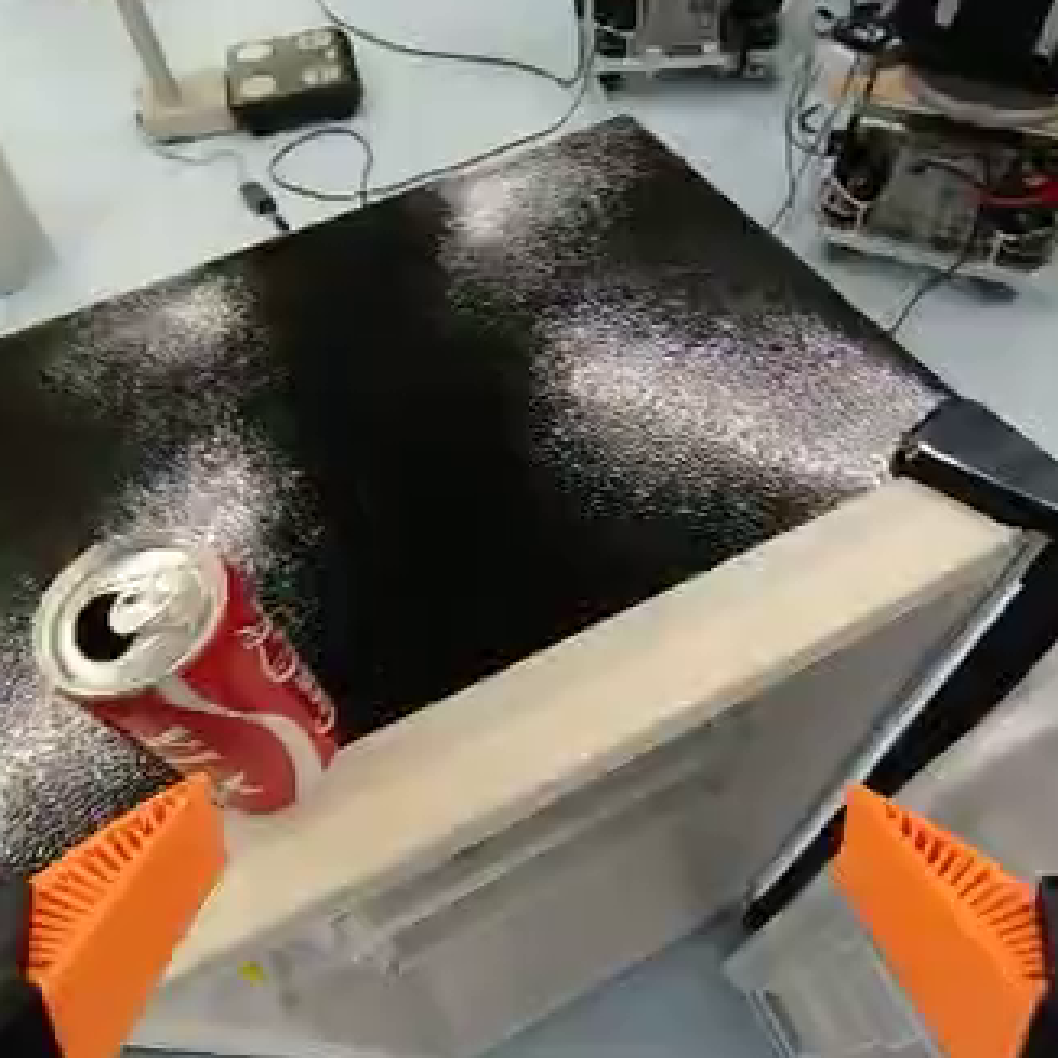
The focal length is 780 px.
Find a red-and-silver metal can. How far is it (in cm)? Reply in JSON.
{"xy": [154, 631], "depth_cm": 21.9}
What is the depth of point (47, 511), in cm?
38.3
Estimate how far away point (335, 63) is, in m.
2.100
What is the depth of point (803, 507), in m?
0.343
